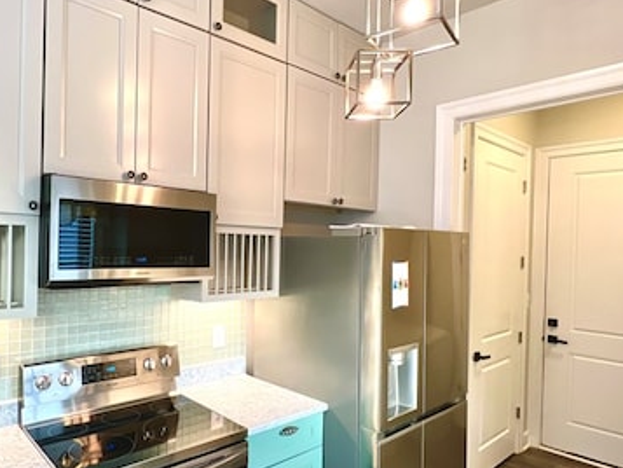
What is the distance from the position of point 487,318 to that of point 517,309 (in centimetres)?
54

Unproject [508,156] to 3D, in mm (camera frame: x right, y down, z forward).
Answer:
(1316, -531, 3589)

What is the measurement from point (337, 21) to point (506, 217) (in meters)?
1.82

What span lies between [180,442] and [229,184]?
1.09 meters

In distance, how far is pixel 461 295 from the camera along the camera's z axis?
259 centimetres

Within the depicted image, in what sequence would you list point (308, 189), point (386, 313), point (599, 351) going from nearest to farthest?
1. point (386, 313)
2. point (308, 189)
3. point (599, 351)

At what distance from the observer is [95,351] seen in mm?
1876

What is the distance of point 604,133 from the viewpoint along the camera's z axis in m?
3.76

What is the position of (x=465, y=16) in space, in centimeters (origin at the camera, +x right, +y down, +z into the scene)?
(77, -114, 269)

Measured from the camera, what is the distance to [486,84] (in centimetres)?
262

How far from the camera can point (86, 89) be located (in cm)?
156

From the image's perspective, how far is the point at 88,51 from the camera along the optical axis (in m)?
1.57

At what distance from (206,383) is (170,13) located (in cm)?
172

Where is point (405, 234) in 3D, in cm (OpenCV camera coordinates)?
(39, 1, 219)

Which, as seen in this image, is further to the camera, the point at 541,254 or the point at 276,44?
the point at 541,254

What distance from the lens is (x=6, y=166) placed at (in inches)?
53.5

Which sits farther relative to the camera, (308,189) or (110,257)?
(308,189)

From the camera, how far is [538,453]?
384 cm

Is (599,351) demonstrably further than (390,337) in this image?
Yes

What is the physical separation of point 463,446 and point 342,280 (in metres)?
1.19

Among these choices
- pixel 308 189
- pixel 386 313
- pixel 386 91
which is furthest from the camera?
pixel 308 189

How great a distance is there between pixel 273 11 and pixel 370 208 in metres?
1.24

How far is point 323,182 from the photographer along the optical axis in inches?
103
